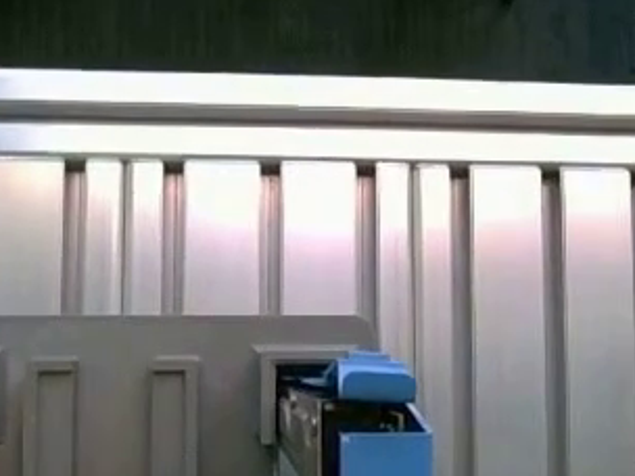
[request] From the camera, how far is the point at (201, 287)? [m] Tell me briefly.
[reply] The point at (201, 287) sits about 0.3 m away.
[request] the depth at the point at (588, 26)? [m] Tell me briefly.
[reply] Close to 1.3 m.
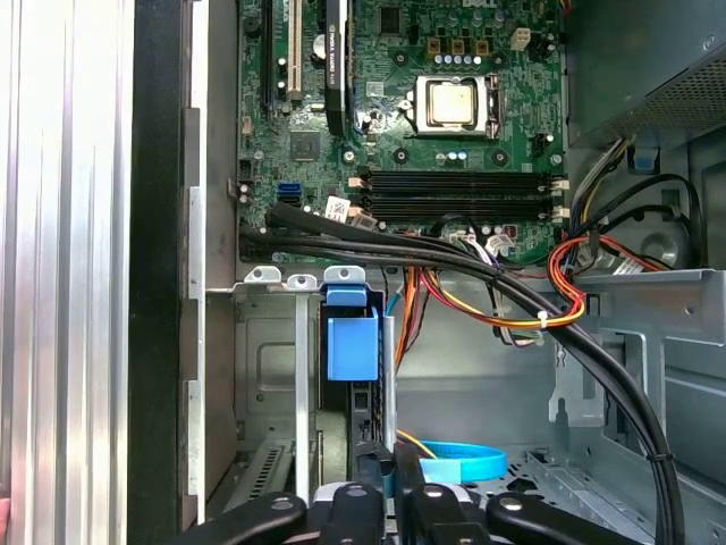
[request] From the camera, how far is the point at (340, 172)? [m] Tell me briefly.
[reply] The point at (340, 172) sits about 0.3 m away.
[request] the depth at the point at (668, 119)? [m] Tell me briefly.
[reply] Close to 0.3 m.
